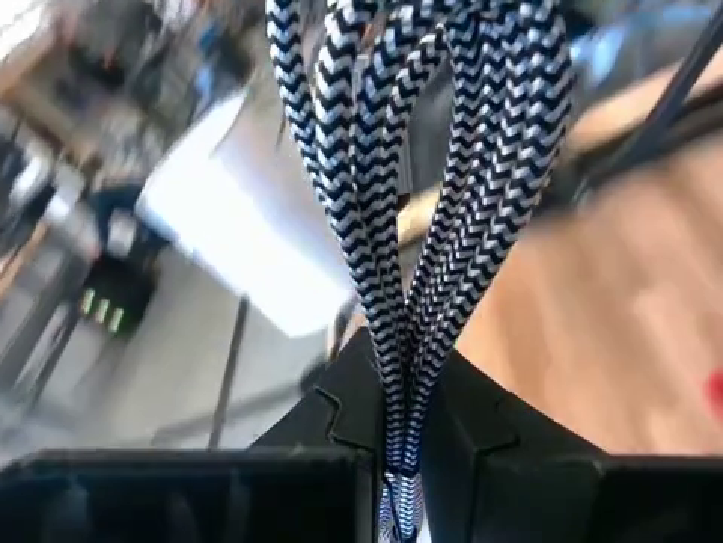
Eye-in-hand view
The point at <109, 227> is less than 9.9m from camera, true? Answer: Yep.
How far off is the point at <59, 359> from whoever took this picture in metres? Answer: 3.33m.
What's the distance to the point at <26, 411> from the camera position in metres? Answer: 2.99m.
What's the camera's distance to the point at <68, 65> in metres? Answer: 4.03m.
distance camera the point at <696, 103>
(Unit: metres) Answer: 0.70m.
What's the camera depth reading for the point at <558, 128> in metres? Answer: 0.06m.
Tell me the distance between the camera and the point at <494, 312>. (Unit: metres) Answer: 0.69m.
